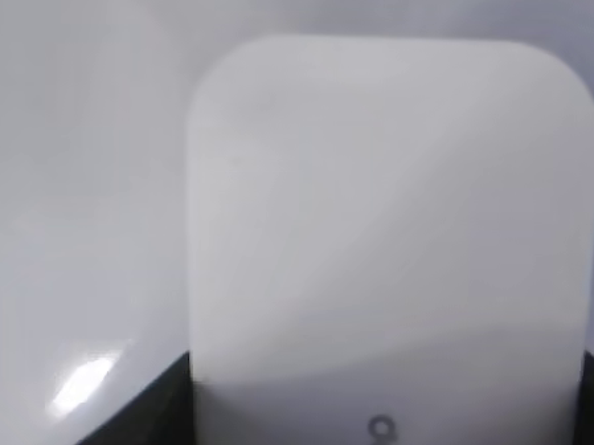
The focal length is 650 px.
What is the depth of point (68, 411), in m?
0.19
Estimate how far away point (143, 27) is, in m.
0.16
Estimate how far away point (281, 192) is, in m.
0.10
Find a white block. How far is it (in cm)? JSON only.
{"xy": [390, 302], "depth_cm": 10.1}
